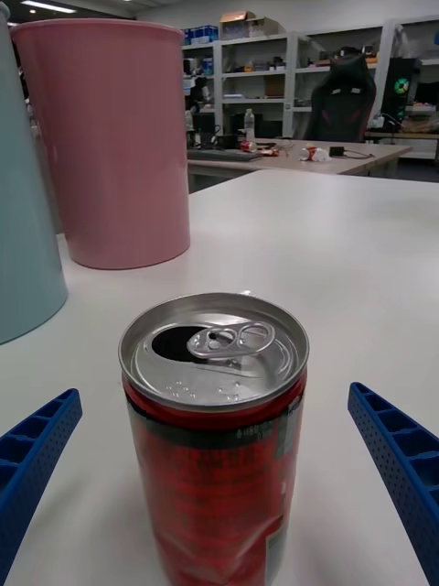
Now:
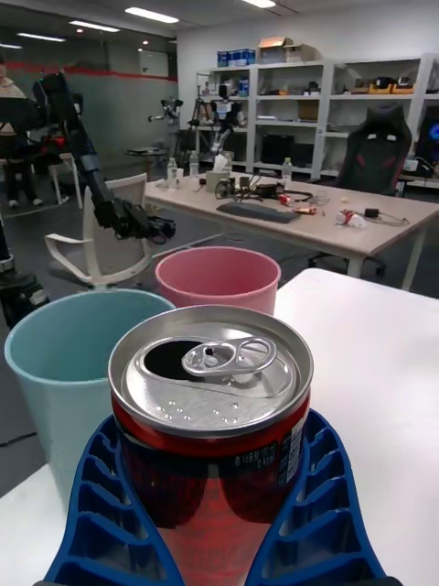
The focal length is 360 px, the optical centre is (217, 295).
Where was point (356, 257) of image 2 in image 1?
hidden
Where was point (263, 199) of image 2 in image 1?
[225, 149]
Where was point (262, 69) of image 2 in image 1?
[225, 45]
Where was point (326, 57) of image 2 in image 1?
[290, 30]
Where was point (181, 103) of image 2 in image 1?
hidden
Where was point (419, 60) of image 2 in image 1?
[381, 28]
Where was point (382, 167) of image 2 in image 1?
[348, 121]
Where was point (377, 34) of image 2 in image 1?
[338, 3]
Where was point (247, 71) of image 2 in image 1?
[210, 49]
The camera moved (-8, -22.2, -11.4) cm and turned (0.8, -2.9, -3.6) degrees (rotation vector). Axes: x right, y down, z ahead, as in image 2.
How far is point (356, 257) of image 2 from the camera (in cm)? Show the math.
In image 1: hidden, so can't triangulate
Estimated depth ≈ 147.6 cm
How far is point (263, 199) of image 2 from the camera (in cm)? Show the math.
In image 1: (225, 149)
Lens distortion: small
Corrected for the turn = (225, 149) rotated by (-0.8, 2.9, 3.6) degrees = (252, 156)
Shift in y = 156 - 199 = -43 px
Pixels from centre = 156 - 295 = -139 px
Depth = (focal length * move down - pixels from centre * move ahead) / shift = (360 * (-22.2) - (-139) * (-11.4)) / (-43) = (-7992 - 1584.6) / (-43) = -9576.6 / (-43) = 222.7 cm
